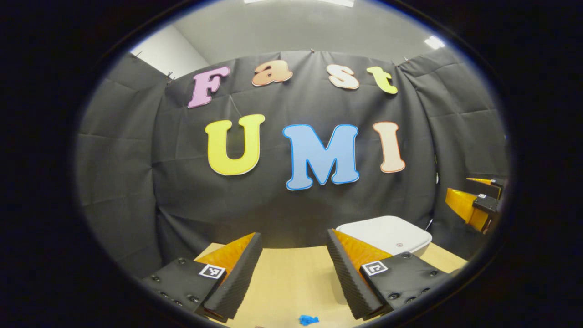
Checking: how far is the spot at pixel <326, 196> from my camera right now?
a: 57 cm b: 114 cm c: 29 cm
a: 57 cm

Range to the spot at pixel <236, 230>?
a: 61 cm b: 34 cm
a: 61 cm

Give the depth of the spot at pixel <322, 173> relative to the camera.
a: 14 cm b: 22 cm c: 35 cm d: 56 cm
d: 56 cm

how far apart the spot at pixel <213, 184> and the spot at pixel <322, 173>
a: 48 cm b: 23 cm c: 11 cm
a: 48 cm

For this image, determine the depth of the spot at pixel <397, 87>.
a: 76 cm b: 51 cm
b: 51 cm

